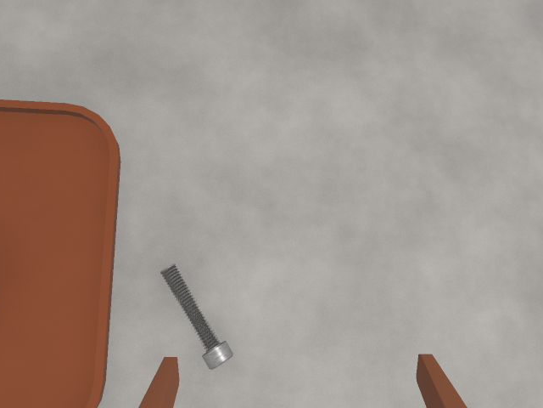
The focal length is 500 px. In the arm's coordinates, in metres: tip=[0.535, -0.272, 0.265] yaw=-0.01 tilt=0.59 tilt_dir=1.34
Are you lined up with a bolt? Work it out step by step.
Bolt: pixel (197, 320)
Spot straight below the gripper: (247, 341)
Offset right in the picture: about -0.034 m
Offset up in the picture: about 0.015 m
Picture right, in the arm's axes = (cos(yaw), sin(yaw)) = (cos(-0.01), sin(-0.01)) = (1.000, -0.010)
Picture up, in the arm's axes = (-sin(yaw), cos(yaw)) = (0.010, 1.000)
Move = offset right * picture right + offset up * picture up = -0.034 * (1.000, -0.010) + 0.015 * (0.010, 1.000) = (-0.034, 0.015) m
New position = tip + move = (0.535, -0.272) + (-0.034, 0.015) = (0.501, -0.257) m
Length of the move = sqrt((-0.034)^2 + 0.015^2) = 0.037 m
Lined up (within 0.02 m)? 0.037 >= 0.02, so no
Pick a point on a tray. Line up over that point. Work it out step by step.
Tray: pixel (27, 248)
Spot straight below the gripper: (247, 341)
Offset right in the picture: about -0.149 m
Offset up in the picture: about 0.064 m
Picture right, in the arm's axes = (cos(yaw), sin(yaw)) = (cos(-0.01), sin(-0.01)) = (1.000, -0.010)
Picture up, in the arm's axes = (-sin(yaw), cos(yaw)) = (0.010, 1.000)
Move = offset right * picture right + offset up * picture up = -0.149 * (1.000, -0.010) + 0.064 * (0.010, 1.000) = (-0.148, 0.065) m
New position = tip + move = (0.535, -0.272) + (-0.148, 0.065) = (0.387, -0.207) m
Length of the move = sqrt((-0.148)^2 + 0.065^2) = 0.162 m
Lined up before the move (within 0.02 m)? 0.162 >= 0.02, so no
